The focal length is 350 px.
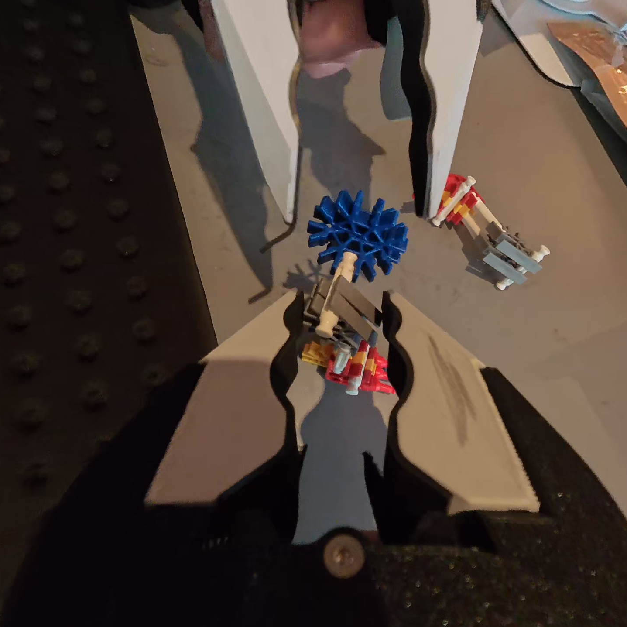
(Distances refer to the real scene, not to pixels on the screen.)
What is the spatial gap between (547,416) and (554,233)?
0.408 feet

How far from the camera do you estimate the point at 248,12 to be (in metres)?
0.11

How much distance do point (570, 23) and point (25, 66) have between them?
39.9cm

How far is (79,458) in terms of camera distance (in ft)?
0.47

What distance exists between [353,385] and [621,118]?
288 mm

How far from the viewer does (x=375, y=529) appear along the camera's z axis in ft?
0.51

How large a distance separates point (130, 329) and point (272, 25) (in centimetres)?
12.7

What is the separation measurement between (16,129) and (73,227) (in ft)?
0.22

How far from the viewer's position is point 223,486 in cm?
6.5

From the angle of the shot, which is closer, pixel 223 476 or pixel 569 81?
pixel 223 476

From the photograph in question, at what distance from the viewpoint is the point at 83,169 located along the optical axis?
191 mm

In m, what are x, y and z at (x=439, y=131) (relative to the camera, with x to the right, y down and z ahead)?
(0.045, -0.064, 0.124)

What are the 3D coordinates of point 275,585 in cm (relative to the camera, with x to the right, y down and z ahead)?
(-0.5, 3.8, 4.7)

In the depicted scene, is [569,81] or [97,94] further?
[569,81]

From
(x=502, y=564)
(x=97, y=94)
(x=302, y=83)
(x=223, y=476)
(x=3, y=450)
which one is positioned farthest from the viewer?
(x=302, y=83)

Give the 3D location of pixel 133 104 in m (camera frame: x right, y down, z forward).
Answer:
(-0.098, -0.115, 0.213)

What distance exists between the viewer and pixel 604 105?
0.875ft

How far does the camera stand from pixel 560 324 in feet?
0.66

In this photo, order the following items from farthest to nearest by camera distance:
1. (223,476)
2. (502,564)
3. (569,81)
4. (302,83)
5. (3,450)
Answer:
(569,81)
(302,83)
(3,450)
(223,476)
(502,564)

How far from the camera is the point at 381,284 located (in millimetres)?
203

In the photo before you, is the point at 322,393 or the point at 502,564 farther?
the point at 322,393

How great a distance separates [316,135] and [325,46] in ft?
0.24

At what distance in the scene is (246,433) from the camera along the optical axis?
7.5 cm
